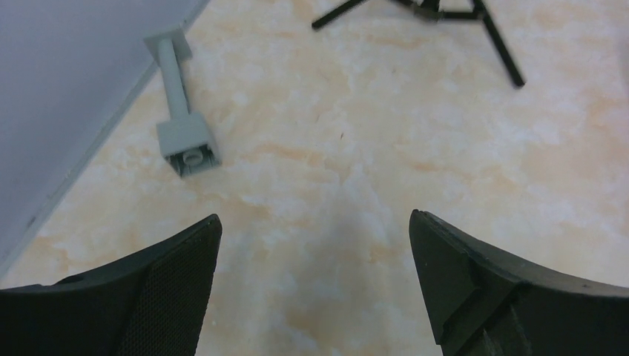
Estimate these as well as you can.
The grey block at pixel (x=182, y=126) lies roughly 12.9 cm from the fingertips.
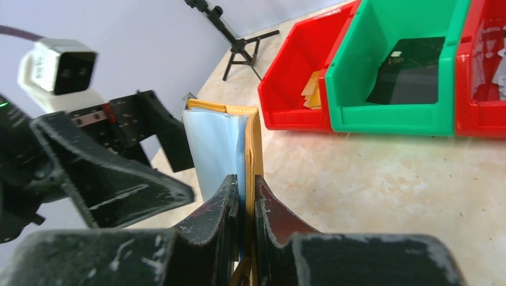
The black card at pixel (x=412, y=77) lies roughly 27.0 cm from the fingertips.
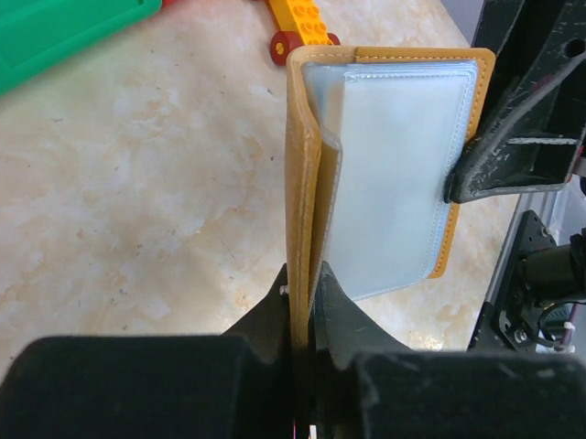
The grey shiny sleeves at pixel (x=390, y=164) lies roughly 5.0 cm from the fingertips.
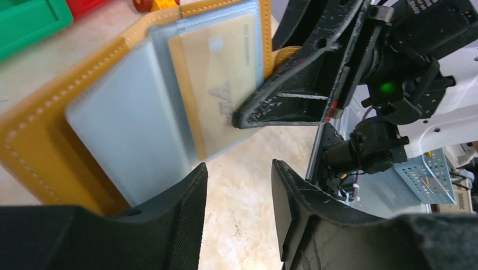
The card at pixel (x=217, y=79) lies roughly 5.5 cm from the fingertips.
